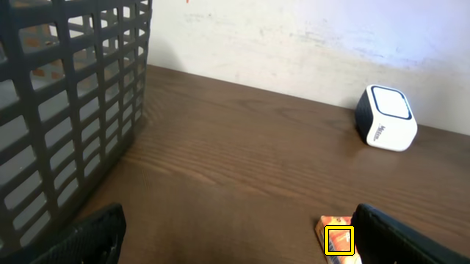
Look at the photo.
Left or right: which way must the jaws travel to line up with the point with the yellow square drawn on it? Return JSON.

{"result": "right"}

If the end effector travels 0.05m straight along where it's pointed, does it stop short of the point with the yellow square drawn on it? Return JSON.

{"result": true}

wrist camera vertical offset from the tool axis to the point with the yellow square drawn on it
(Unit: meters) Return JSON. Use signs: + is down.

{"down_m": 0.137}

